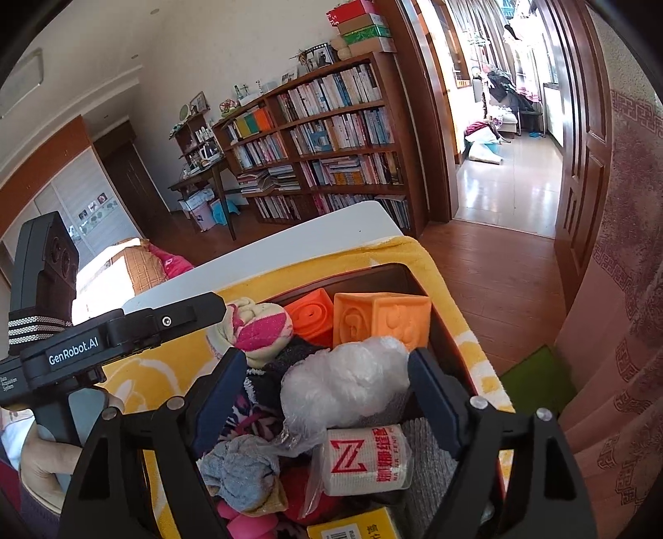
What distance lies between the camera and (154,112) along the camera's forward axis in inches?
96.47

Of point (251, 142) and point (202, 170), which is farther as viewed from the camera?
point (202, 170)

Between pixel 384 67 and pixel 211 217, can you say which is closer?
pixel 384 67

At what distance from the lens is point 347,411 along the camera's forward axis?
11.8 cm

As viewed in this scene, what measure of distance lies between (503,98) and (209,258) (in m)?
4.553

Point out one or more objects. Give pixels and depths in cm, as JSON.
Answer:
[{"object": "bandage roll", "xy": [369, 460], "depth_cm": 9.4}, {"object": "grey sock", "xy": [245, 469], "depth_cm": 9.7}]

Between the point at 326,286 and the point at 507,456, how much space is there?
0.715 ft

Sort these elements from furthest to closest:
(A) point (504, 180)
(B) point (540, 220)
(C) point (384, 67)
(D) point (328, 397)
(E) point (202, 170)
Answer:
(E) point (202, 170) > (A) point (504, 180) > (B) point (540, 220) > (C) point (384, 67) > (D) point (328, 397)

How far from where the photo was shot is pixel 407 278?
214 millimetres

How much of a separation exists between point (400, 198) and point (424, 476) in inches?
57.76

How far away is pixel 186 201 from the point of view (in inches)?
105.54

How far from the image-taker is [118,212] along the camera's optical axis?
269.5 cm

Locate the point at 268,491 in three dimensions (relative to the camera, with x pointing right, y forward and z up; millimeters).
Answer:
(-29, 93, -104)

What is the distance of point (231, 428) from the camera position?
0.146 meters

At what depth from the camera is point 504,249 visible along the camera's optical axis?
115.3 centimetres

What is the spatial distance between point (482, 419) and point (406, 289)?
0.158 meters

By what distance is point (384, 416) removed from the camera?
0.392 ft

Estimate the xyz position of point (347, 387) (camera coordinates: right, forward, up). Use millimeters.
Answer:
(11, 120, -52)
